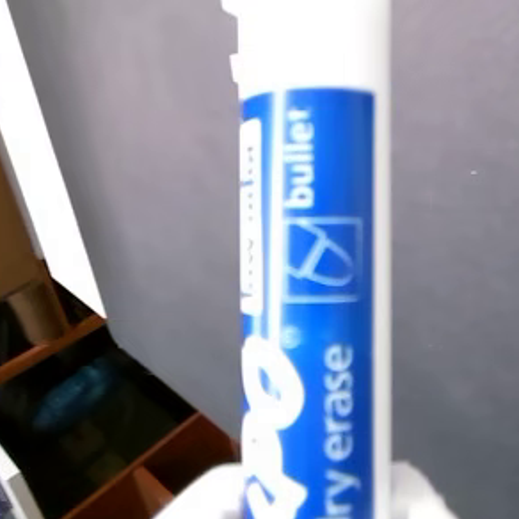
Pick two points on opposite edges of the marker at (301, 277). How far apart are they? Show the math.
True size ≈ 2.0 cm
Edges: (239, 277), (389, 277)
Size in pixels = 389 - 239 = 150 px
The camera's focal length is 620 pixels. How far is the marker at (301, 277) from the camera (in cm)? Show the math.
Depth = focal length · true size / size in pixels = 620 · 2.0 / 150 = 8.3 cm
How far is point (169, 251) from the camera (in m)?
0.298
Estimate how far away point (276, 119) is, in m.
0.081
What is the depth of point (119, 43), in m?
0.248
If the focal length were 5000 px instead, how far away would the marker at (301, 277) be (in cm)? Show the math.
Depth = focal length · true size / size in pixels = 5000 · 2.0 / 150 = 66.7 cm
